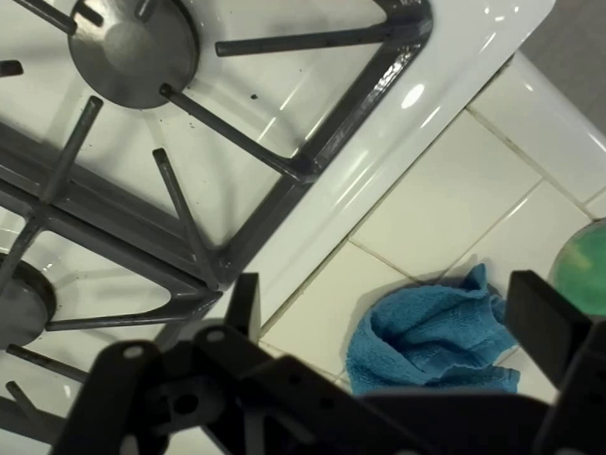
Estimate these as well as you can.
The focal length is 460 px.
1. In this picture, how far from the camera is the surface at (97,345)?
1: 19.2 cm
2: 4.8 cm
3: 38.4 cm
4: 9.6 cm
3: 38.4 cm
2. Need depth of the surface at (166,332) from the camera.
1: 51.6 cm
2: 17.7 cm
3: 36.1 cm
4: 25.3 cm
3: 36.1 cm
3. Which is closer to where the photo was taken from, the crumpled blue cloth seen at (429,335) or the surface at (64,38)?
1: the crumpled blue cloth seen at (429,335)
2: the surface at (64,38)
2: the surface at (64,38)
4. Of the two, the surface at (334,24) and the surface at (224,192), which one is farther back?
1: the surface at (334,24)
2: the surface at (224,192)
2: the surface at (224,192)
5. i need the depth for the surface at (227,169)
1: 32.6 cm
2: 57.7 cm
1: 32.6 cm
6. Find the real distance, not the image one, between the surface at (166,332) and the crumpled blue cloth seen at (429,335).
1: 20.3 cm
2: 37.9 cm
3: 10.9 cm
1: 20.3 cm
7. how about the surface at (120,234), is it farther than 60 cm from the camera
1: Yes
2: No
2: No
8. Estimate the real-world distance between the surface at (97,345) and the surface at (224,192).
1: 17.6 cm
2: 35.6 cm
1: 17.6 cm
